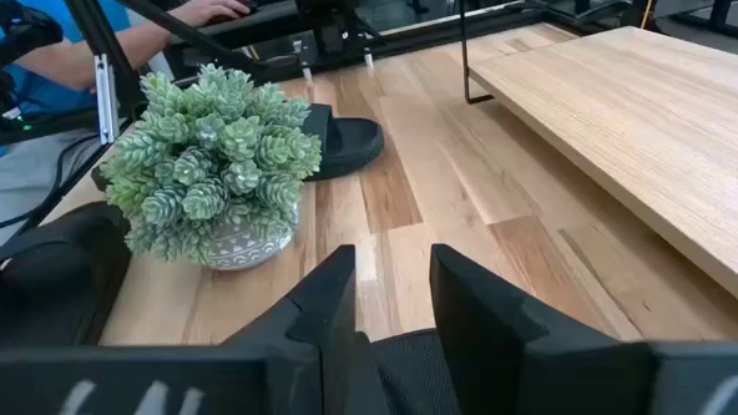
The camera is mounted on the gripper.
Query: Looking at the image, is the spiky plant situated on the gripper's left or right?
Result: Left
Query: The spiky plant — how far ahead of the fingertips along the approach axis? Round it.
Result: 13cm
